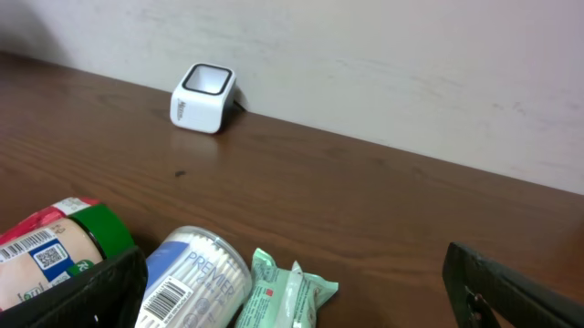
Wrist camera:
(1) Applying a synthetic depth-of-field filter focused right near the lens, which would lose more detail, the mint wipes pack @ 290,292 or the white cube scanner @ 202,100? Format: JSON
Solution: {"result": "the white cube scanner"}
(2) If the camera faces along -z, as in OpenGL, which would have the smaller z coordinate, the mint wipes pack @ 290,292 or the white cube scanner @ 202,100? Format: JSON
Solution: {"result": "the white cube scanner"}
(3) If the wrist camera were aimed at the white cube scanner @ 202,100, which way should it pan to aim at the mint wipes pack @ 290,292, right or left? Format: JSON
Solution: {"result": "right"}
(4) The white cube scanner @ 202,100 would end up on which side, right or left, if the picture were turned through 360°? Format: JSON
Solution: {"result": "left"}
(5) If the camera turned toward the cotton-swab tub @ 199,277 and badly overshot, from which edge of the view would the cotton-swab tub @ 199,277 leave, left or right? Format: JSON
Solution: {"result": "right"}
(6) Where would the cotton-swab tub @ 199,277 land, top or bottom, once the image is given a quarter-turn counterclockwise? Format: JSON
Solution: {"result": "bottom"}
